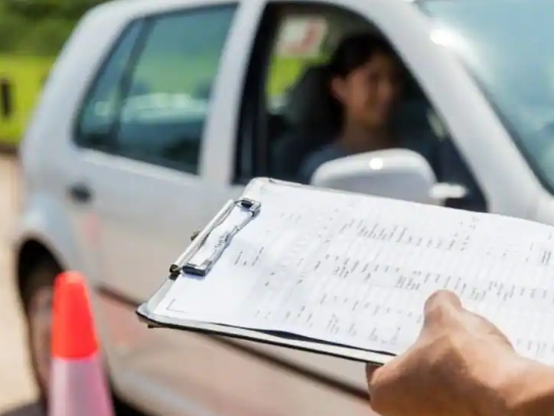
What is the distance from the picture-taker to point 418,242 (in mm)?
1567

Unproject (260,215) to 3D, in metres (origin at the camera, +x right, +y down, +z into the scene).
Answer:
(-0.02, 0.01, 1.64)

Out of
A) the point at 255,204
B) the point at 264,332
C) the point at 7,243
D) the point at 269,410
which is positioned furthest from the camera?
the point at 7,243

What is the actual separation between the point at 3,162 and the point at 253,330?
12.9 meters

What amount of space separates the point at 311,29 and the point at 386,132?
0.41m

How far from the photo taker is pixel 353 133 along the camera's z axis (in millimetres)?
3285

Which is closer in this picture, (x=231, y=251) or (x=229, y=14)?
(x=231, y=251)

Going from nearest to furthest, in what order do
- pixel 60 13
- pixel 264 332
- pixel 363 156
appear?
1. pixel 264 332
2. pixel 363 156
3. pixel 60 13

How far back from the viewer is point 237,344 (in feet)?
10.5

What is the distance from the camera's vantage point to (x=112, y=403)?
4.15 meters

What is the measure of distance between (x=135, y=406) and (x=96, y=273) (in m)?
0.47

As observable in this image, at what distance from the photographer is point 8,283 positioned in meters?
7.06

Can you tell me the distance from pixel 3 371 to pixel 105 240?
1.83m

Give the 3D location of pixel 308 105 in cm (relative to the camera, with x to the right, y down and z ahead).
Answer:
(10, -31, 348)

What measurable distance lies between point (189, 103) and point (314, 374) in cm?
120

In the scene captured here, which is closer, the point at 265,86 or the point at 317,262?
the point at 317,262

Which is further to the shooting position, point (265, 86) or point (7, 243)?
point (7, 243)

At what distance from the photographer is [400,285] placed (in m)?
1.46

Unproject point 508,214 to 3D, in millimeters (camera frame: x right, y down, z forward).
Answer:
(498, 13, 2455)

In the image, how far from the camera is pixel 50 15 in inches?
1435

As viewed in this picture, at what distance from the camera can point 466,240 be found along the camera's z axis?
157 centimetres

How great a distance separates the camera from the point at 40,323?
4.39 metres

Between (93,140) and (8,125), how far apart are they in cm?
1212
